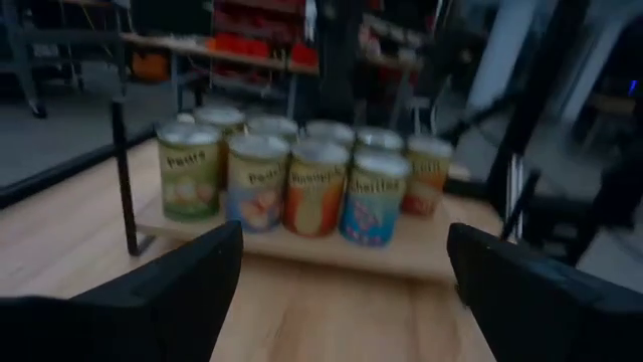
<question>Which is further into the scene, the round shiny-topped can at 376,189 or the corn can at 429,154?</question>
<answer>corn can</answer>
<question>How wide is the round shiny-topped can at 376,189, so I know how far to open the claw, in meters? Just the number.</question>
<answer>0.060</answer>
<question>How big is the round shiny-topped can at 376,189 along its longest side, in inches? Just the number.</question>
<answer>4.4</answer>
